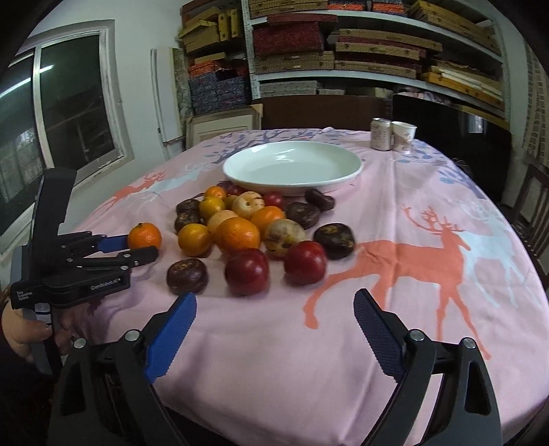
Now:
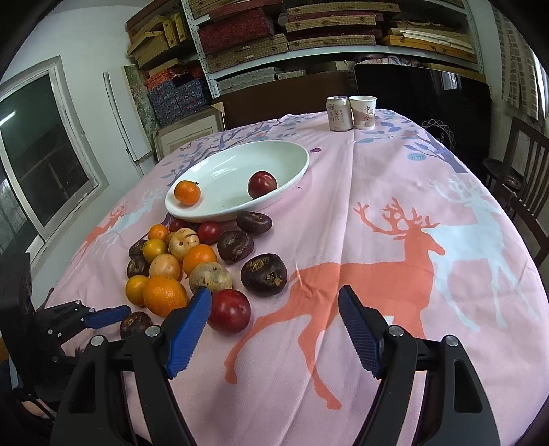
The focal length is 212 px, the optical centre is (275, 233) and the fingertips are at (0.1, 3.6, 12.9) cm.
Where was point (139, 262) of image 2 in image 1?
[192, 216]
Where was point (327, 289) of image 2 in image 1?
[388, 257]
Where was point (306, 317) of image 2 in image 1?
[375, 276]
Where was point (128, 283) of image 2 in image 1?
[181, 230]
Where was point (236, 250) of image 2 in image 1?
[306, 218]
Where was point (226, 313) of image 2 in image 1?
[312, 259]
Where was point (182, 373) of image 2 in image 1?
[258, 316]
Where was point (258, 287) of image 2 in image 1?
[331, 248]
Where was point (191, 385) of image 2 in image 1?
[265, 330]
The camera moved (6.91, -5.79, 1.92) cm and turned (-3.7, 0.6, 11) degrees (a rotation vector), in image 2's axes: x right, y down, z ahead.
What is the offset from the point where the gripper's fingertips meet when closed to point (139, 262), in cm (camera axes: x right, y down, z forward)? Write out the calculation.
In image 1: (192, 216)
Lens distortion: too large to triangulate
Depth ≈ 24.4 cm
Right of the camera ≈ -18.6 cm
Down from the camera ≈ 4.0 cm
From the fingertips = (right, down, depth) - fingertips = (-18.6, 4.0, 24.4) - (0.1, 3.6, 12.9) = (-18.7, 0.4, 11.5) cm
If I closed now, would that point be between the fingertips? no
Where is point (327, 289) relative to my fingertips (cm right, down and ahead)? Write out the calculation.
In image 1: (388, 257)
Lens distortion: noticeable, but triangulation still works here
Without the rotation = (388, 257) rotated by (3.7, -0.6, -11) degrees = (386, 222)
Disparity in y = 222 - 289 = -67 px
Pixels from centre = 222 - 233 = -11 px
Depth = (focal length · move down - pixels from centre · move ahead) / disparity = (212 · (-5.79) - (-11) · 1.92) / (-67) = (-1227.48 - (-21.12)) / (-67) = -1206.36 / (-67) = 18.0 cm
Right of the camera ≈ 4.6 cm
Down from the camera ≈ 4.9 cm
From the fingertips = (right, down, depth) - fingertips = (4.6, 4.9, 18.0) - (0.1, 3.6, 12.9) = (4.5, 1.3, 5.1) cm
If I closed now, would that point be between the fingertips? no
